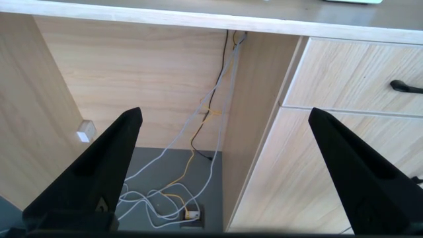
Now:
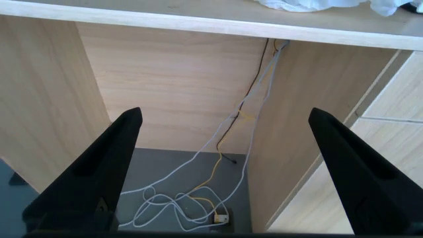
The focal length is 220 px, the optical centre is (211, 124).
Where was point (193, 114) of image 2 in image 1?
[164, 110]
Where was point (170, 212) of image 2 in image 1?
[141, 209]
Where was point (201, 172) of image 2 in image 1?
[175, 168]
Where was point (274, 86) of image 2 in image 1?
[237, 81]
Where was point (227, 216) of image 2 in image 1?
[198, 212]
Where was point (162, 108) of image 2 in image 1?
[132, 104]
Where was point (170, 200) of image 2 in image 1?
[141, 197]
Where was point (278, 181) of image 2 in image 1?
[237, 176]
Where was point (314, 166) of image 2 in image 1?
[256, 158]
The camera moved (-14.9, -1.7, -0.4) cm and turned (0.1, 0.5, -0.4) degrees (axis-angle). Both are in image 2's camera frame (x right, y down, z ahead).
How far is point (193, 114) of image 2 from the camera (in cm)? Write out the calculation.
Match in image 1: (164, 110)
Lens distortion: small
Without the rotation = (164, 110) rotated by (-0.1, -0.5, 0.4) degrees = (162, 110)
Disparity in x = 162 - 193 = -31 px
Pixels from centre = 162 - 211 = -49 px
Depth = (focal length · move right - pixels from centre · move ahead) / disparity = (220 · (-14.9) - (-49) · (-0.4)) / (-31) = (-3278 - 19.6) / (-31) = -3297.6 / (-31) = 106.4 cm
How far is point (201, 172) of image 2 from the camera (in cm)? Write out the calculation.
Match in image 1: (175, 168)
Lens distortion: small
Without the rotation = (175, 168) rotated by (-0.1, -0.5, 0.4) degrees = (173, 168)
Disparity in x = 173 - 201 = -28 px
Pixels from centre = 173 - 211 = -38 px
Depth = (focal length · move right - pixels from centre · move ahead) / disparity = (220 · (-14.9) - (-38) · (-0.4)) / (-28) = (-3278 - 15.2) / (-28) = -3293.2 / (-28) = 117.6 cm
